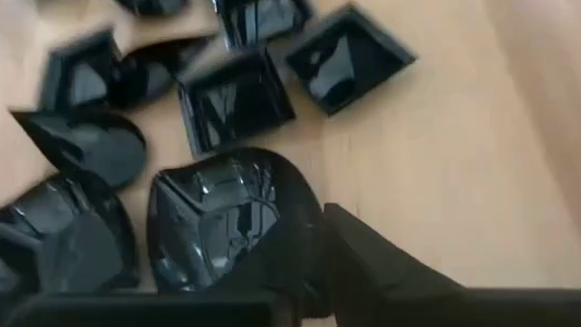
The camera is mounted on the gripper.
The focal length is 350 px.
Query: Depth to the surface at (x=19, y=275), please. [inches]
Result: approximately 6.9 inches
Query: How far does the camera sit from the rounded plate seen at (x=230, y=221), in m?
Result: approximately 0.165 meters
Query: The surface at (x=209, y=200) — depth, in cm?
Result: approximately 16.7 centimeters
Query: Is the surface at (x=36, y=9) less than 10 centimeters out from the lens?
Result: no
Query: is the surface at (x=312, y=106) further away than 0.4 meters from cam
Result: no
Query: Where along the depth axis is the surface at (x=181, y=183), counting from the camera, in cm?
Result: approximately 17.1 centimeters
